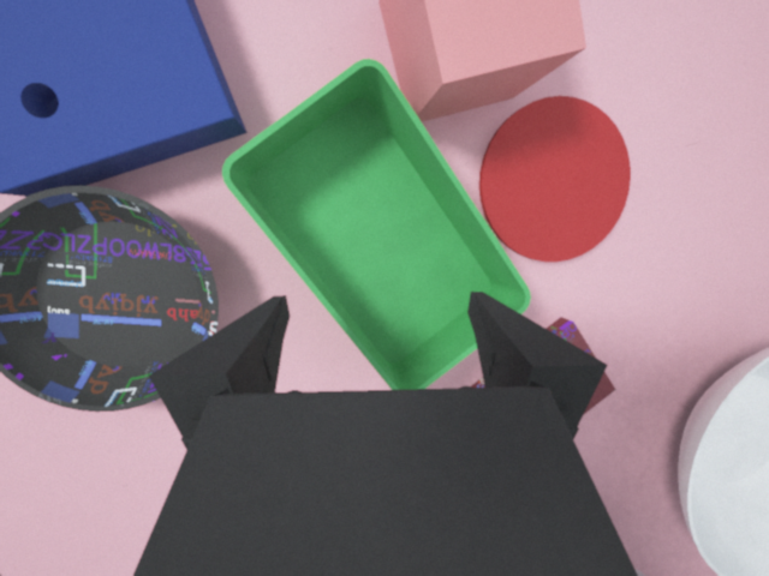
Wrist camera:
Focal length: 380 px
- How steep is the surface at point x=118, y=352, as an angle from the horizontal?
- Around 0°
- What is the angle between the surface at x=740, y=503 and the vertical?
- Around 52°
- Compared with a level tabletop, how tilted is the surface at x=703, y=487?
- Around 37°
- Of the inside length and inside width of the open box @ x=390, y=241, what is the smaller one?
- Around 7.4 cm
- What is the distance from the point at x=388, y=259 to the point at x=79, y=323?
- Around 15.4 cm
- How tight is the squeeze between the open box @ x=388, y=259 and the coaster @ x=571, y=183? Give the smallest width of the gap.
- Around 1.5 cm
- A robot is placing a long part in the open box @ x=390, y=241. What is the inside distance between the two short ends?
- Around 12.5 cm
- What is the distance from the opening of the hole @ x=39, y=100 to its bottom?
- Around 1.5 cm
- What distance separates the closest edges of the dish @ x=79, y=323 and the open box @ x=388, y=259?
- Around 2.8 cm
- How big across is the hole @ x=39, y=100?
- Around 1.3 cm
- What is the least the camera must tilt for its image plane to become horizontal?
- Around 13°
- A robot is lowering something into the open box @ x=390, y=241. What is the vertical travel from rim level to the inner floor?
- Around 3.9 cm
